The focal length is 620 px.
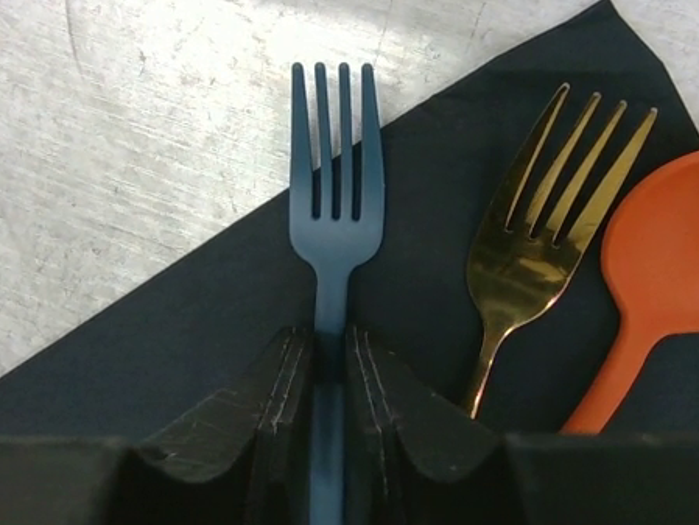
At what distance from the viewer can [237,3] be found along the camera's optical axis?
0.141 meters

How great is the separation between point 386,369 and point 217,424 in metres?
0.035

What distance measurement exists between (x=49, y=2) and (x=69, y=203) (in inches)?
1.95

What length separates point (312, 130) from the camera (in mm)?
146

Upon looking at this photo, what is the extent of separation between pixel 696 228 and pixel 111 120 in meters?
0.137

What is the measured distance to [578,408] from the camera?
0.147 metres

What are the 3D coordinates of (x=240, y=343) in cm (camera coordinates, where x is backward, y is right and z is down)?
(-16.0, -2.8, 2.1)

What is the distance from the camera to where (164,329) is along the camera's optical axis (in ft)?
0.529

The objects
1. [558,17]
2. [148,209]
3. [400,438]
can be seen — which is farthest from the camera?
[148,209]

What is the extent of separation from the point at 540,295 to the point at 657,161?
0.127 feet

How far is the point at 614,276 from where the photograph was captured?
0.139m

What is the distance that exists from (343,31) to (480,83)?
0.109 feet

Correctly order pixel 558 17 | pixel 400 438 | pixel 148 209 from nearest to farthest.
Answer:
1. pixel 400 438
2. pixel 558 17
3. pixel 148 209

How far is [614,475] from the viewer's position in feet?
0.103

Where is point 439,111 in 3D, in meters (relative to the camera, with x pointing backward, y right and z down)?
(-0.141, 0.021, -0.035)

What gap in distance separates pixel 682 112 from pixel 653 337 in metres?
0.050

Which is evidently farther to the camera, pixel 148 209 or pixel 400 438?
pixel 148 209

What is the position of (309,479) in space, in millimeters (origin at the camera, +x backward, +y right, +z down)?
(-150, -10, 53)

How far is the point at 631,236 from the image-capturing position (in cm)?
13.3

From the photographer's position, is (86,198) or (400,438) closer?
(400,438)

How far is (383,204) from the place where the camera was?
0.468 ft

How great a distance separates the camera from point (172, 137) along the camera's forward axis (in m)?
0.150
